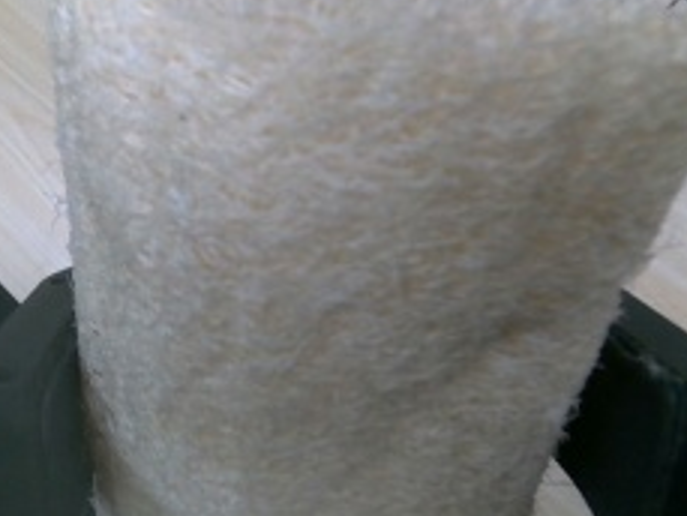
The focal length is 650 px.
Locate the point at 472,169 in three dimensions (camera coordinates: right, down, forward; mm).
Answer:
(10, -7, 52)

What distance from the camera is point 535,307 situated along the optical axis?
61 mm

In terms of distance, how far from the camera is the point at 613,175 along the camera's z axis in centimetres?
5.6

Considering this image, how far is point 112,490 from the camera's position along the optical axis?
0.075 m

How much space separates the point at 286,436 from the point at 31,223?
267mm

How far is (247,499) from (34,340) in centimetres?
3.1

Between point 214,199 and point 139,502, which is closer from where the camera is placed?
point 214,199

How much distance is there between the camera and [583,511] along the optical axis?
0.802ft

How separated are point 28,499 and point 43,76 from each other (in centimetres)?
25.6

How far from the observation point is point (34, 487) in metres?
0.064

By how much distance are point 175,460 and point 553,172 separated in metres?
0.046

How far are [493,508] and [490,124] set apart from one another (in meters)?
0.045

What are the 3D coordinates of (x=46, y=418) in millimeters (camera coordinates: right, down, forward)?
(-32, 17, 66)

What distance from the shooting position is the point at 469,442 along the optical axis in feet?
0.222

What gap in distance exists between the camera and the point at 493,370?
0.210 ft

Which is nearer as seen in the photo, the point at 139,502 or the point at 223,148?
the point at 223,148

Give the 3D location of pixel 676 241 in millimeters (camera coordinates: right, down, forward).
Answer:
(106, -5, 225)

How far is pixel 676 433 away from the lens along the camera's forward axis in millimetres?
73

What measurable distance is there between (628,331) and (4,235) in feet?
0.944

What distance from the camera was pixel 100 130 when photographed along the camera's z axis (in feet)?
0.170
